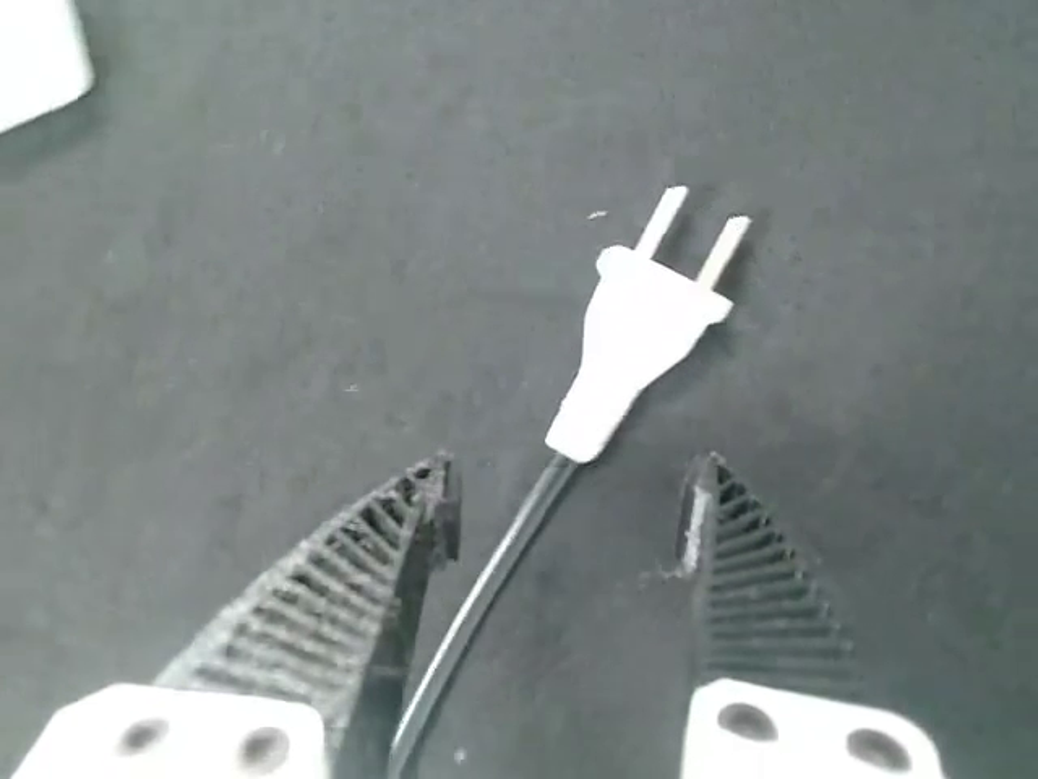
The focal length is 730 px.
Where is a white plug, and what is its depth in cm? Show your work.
Pixel: (651, 312)
Opposite edges: (597, 284), (679, 360)
Size in pixels = √((679 - 597)² + (360 - 284)²) = 112 px
True size ≈ 2.3 cm
Distance = focal length × true size / size in pixels = 730 × 2.3 / 112 = 15.0 cm
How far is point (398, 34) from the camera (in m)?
0.159
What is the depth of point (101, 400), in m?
0.171
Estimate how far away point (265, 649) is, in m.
0.086
